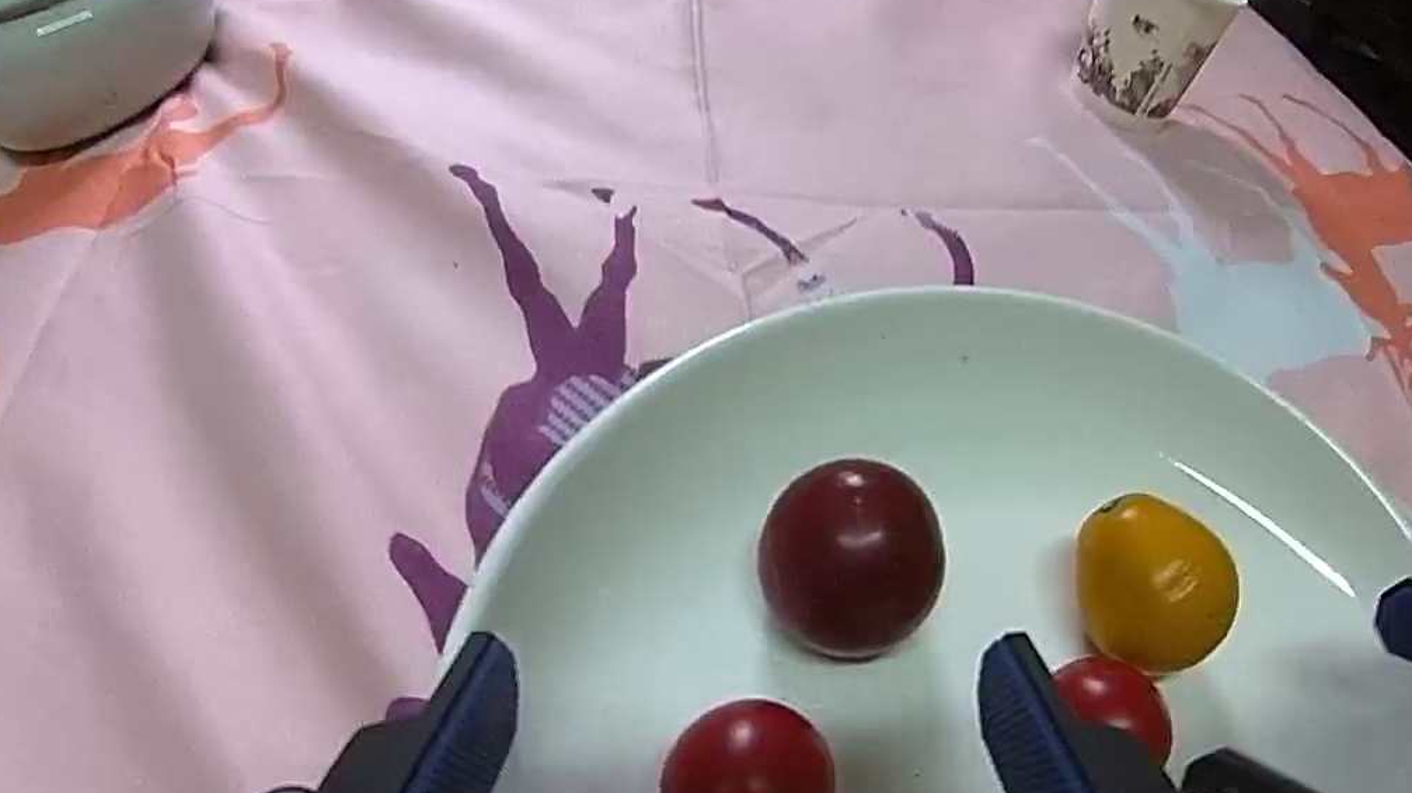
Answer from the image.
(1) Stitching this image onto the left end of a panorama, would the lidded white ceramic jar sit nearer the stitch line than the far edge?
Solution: No.
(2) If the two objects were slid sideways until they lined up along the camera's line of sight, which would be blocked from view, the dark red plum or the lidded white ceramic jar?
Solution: The lidded white ceramic jar.
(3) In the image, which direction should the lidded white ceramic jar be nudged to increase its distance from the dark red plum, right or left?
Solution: Left.
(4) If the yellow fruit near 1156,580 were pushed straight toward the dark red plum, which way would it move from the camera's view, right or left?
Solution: Left.
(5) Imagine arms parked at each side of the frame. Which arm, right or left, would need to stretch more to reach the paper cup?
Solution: Left.
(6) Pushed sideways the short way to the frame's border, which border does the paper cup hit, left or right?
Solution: Right.
